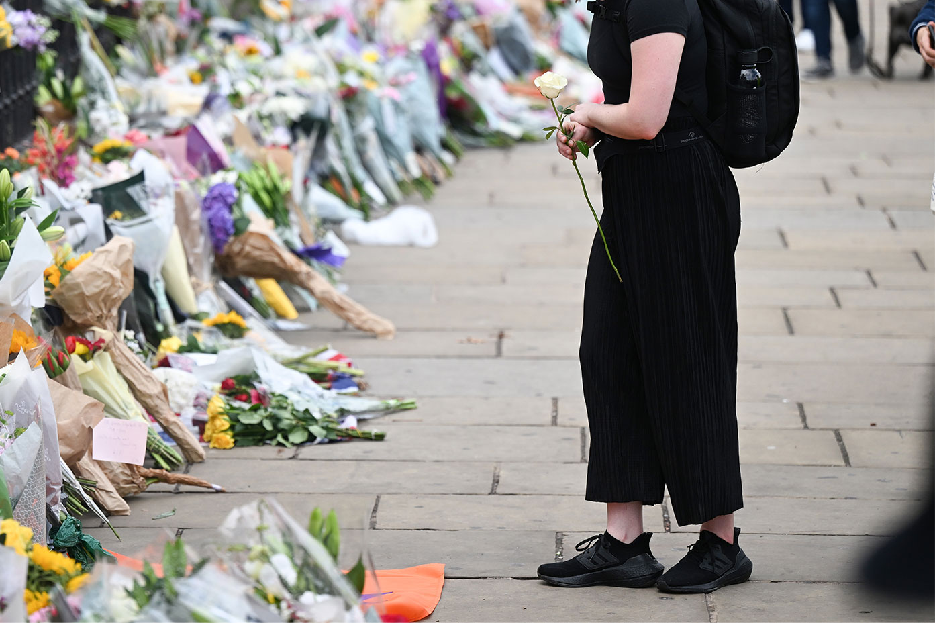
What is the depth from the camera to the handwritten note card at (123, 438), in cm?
726.6
